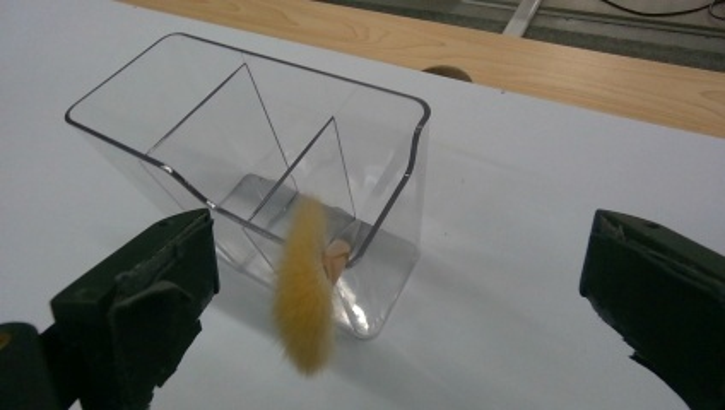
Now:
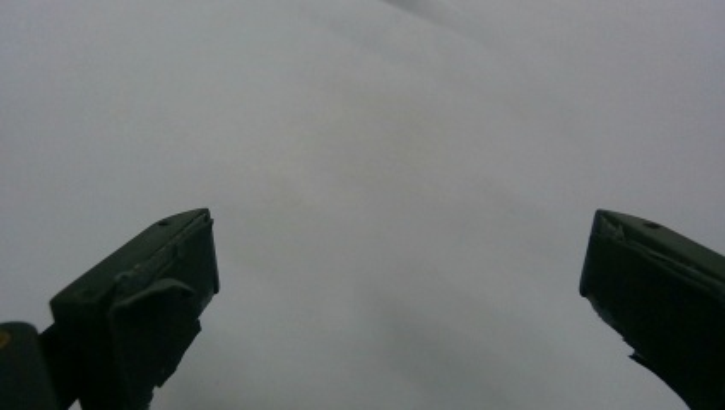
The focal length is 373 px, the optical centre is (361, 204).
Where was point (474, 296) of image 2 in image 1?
out of view
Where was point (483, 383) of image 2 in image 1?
out of view
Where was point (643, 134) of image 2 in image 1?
out of view
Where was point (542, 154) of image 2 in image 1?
out of view
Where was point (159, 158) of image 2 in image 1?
out of view
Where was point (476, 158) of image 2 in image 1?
out of view
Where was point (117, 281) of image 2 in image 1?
on the gripper
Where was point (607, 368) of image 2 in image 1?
out of view
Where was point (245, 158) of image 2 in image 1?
out of view
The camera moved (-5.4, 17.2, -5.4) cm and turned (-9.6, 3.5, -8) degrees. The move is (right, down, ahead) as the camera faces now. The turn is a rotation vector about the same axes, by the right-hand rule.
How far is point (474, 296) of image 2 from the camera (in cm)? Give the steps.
Match in image 1: out of view, so can't triangulate
Depth ≈ 16.3 cm
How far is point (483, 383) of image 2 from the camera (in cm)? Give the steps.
Match in image 1: out of view, so can't triangulate
Depth ≈ 14.9 cm
